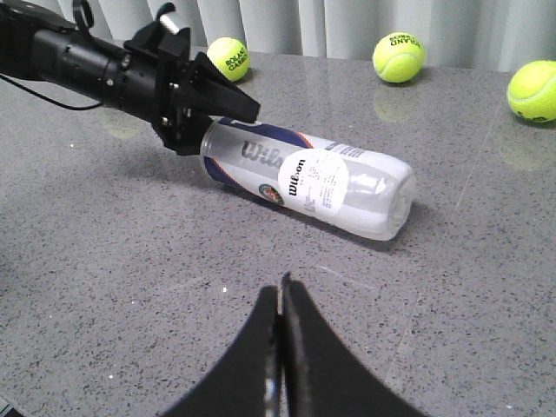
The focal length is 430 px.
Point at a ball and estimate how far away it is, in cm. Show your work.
Pixel: (532, 89)
Edges: (531, 62), (531, 121)
Size in the image = 121 - 62 = 59 px
Real size: about 6.3 cm
Depth = focal length * real size / size in the image = 430 * 6.3 / 59 = 45.9 cm
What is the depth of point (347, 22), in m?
0.676
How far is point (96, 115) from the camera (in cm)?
67.6
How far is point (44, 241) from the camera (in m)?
0.447
